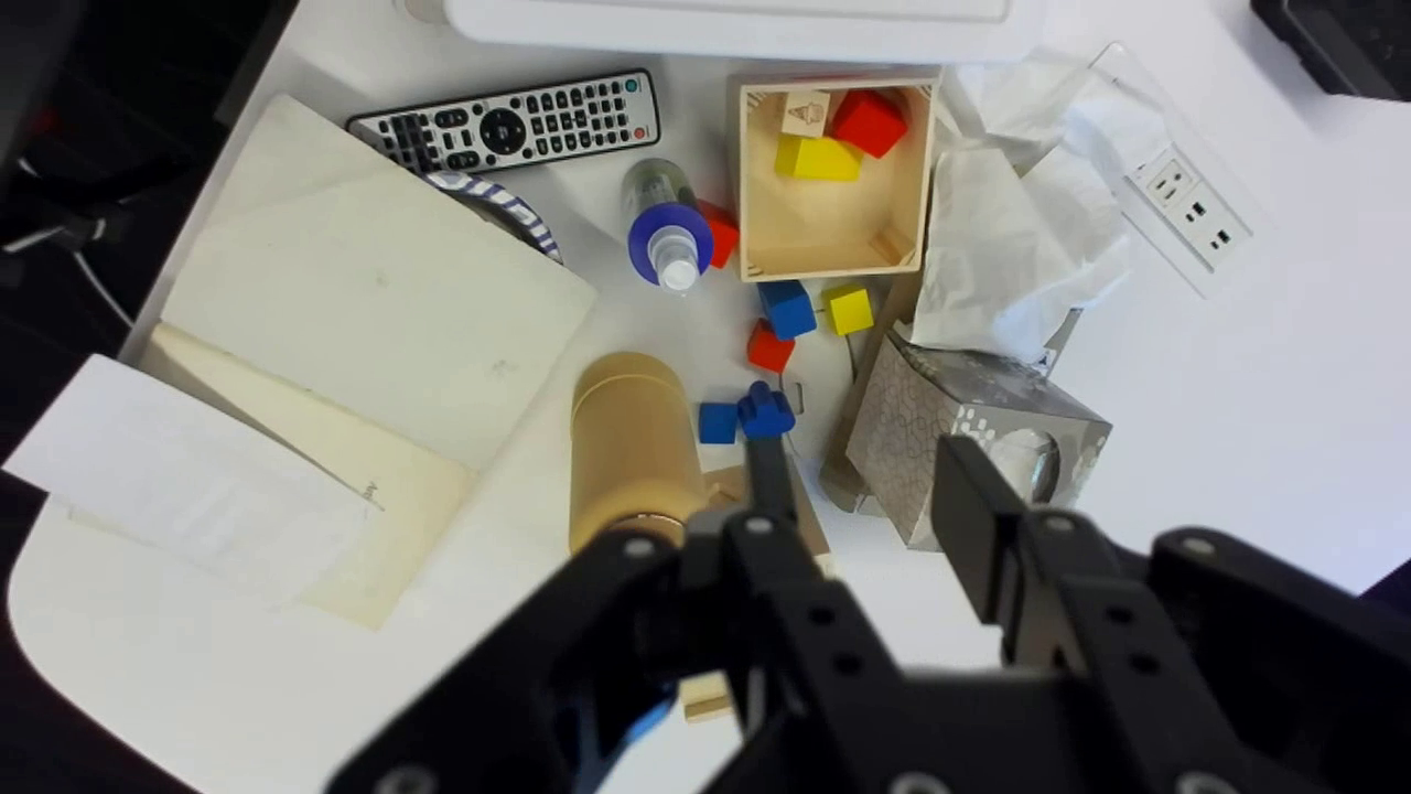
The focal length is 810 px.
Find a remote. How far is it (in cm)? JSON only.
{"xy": [551, 122], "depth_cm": 55.0}
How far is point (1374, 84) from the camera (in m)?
0.578
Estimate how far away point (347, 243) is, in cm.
54.5
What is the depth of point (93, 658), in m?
0.709
